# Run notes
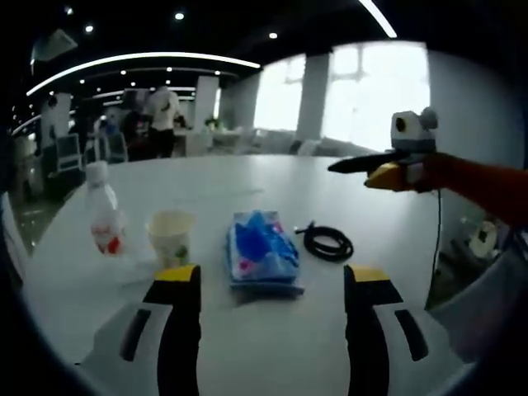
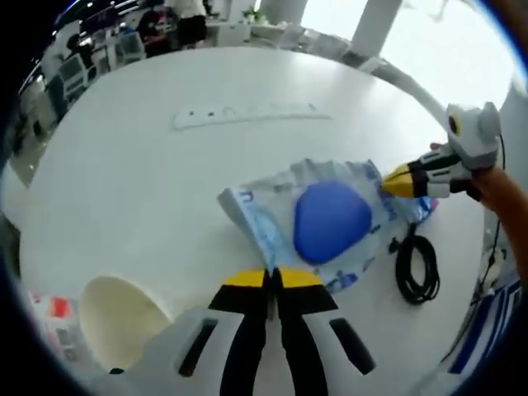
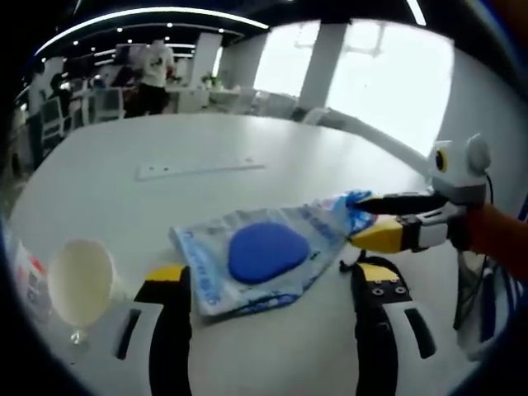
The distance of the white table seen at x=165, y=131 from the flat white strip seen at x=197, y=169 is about 0.30 meters.
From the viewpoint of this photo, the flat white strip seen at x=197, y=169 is 0.34 meters away.
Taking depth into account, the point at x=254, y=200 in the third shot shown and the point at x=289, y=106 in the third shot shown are 2.36 meters apart.
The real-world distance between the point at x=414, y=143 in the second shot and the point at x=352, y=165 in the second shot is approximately 0.40 meters.
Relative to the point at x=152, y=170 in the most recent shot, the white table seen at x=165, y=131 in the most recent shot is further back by 0.19 meters.
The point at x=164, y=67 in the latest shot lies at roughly 1.50 meters from the camera.
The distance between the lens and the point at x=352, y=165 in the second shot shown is 0.21 meters.
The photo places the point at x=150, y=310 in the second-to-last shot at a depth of 0.10 meters.
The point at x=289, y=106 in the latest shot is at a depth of 2.27 meters.
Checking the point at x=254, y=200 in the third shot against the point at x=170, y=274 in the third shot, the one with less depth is the point at x=170, y=274 in the third shot.
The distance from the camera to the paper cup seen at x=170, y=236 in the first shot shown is 0.19 meters.
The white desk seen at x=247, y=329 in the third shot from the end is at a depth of 0.16 meters.
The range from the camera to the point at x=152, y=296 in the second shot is 0.11 meters.
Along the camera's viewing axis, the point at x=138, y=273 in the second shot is 0.11 meters out.
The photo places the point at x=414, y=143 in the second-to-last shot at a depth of 0.38 meters.
